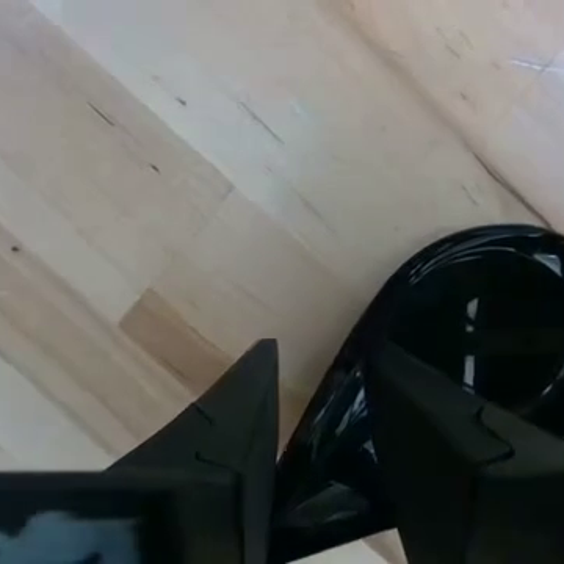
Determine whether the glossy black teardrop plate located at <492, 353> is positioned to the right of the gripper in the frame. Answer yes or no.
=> Yes.
